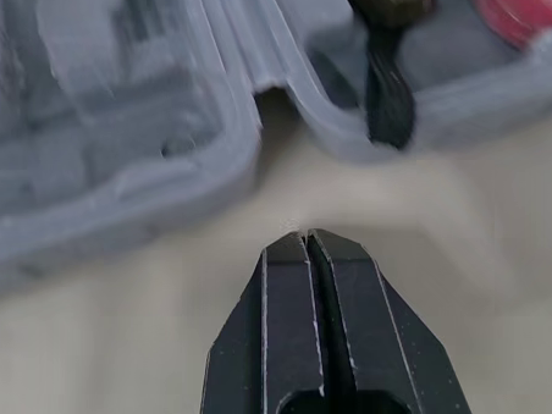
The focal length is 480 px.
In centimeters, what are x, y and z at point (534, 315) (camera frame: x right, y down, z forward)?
(5.3, 2.2, 9.9)

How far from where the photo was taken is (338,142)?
3.70 inches

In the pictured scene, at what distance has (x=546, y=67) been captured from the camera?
0.093m

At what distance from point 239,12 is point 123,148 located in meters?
0.039

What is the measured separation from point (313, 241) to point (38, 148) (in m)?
0.066

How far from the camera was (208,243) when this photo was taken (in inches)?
4.15

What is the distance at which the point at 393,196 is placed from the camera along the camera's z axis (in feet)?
0.353

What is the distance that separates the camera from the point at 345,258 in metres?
0.078

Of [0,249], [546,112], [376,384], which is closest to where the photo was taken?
[376,384]

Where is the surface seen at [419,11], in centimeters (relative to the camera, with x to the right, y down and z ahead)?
(3.3, -4.5, 11.2)

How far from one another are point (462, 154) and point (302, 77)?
43mm

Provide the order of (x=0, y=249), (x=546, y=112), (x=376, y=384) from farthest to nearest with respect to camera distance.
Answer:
(x=546, y=112) > (x=0, y=249) > (x=376, y=384)

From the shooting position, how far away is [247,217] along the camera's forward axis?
107 mm

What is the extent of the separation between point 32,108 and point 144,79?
27 millimetres

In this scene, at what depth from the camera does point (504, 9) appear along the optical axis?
0.360ft

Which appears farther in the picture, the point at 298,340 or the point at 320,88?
the point at 320,88

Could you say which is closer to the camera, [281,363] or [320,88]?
[281,363]

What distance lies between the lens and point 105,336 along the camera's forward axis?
0.331 ft

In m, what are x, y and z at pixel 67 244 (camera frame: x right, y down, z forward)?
(-0.039, 0.007, 0.089)

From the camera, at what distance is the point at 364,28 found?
4.41 inches

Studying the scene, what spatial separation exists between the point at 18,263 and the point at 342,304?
61mm

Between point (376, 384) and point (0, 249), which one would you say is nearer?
point (376, 384)

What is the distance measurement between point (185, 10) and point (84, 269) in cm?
6.3
